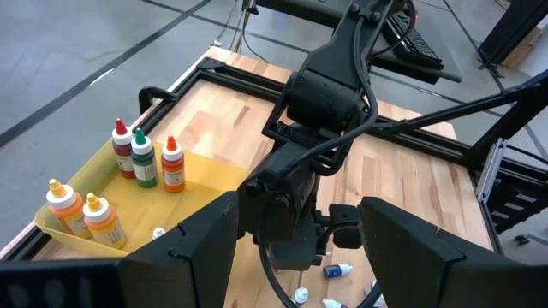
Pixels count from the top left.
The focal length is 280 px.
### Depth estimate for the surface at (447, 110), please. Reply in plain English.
The surface at (447, 110) lies at roughly 61.9cm from the camera.

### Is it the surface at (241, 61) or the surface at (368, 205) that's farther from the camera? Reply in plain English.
Between the surface at (368, 205) and the surface at (241, 61), the one that lies farther from the camera is the surface at (241, 61).

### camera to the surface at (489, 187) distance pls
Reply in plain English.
The distance between the lens and the surface at (489, 187) is 62.9cm.

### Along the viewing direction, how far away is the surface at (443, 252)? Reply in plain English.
The camera sees the surface at (443, 252) at a depth of 6.3cm.

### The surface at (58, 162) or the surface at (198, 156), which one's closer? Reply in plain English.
Of the surface at (198, 156) and the surface at (58, 162), the camera is closer to the surface at (198, 156).

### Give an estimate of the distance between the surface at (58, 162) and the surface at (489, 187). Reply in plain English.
The vector from the surface at (58, 162) to the surface at (489, 187) has a length of 182.1cm.

